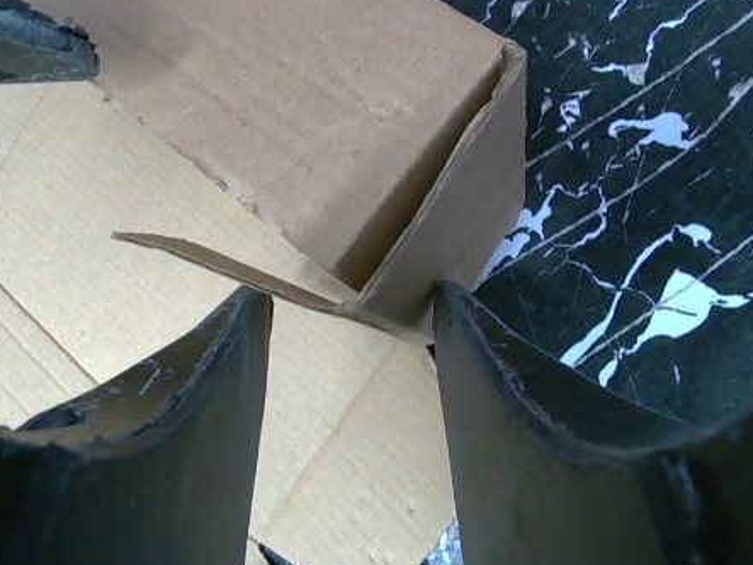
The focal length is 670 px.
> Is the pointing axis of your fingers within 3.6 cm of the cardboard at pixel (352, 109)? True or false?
False
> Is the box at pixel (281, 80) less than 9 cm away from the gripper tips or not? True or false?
True
